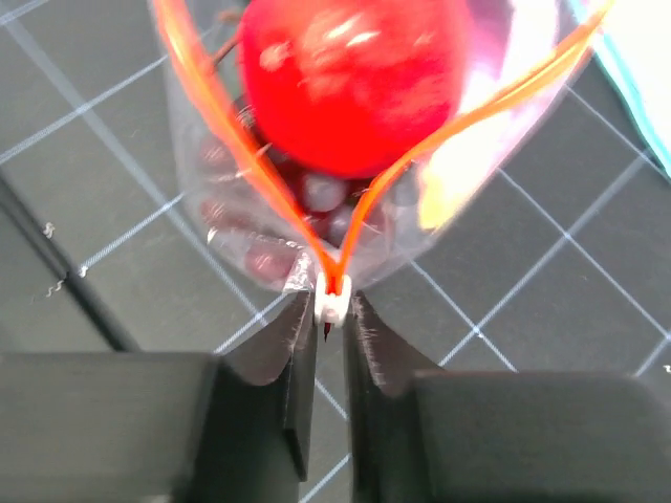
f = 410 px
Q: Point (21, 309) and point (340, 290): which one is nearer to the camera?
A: Point (340, 290) is closest.
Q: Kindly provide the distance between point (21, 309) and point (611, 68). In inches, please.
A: Around 19.8 in, point to point.
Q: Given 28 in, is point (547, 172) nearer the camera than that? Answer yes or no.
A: yes
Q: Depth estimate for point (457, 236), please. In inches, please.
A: Around 12.2 in.
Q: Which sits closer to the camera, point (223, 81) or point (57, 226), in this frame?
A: Point (57, 226) is closer.
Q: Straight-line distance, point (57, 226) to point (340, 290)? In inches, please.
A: It comes to 9.9 in.
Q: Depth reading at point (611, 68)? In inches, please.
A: I'd say 14.2 in.
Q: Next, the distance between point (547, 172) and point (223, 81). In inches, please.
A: I get 10.7 in.
